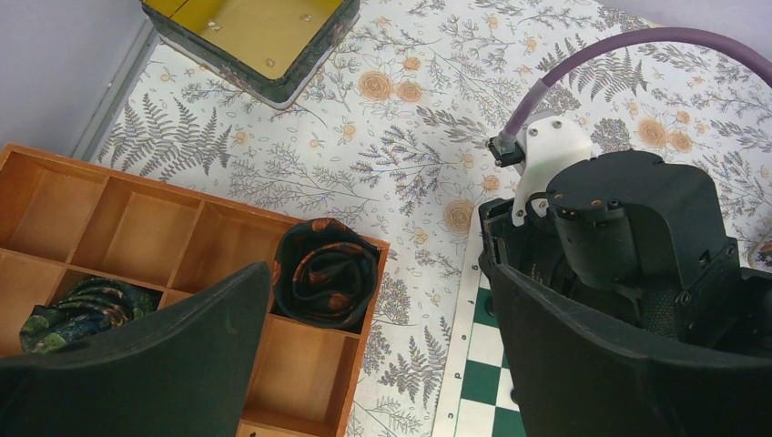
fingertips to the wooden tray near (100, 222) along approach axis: 14cm
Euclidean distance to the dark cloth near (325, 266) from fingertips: 20cm
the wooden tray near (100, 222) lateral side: Left
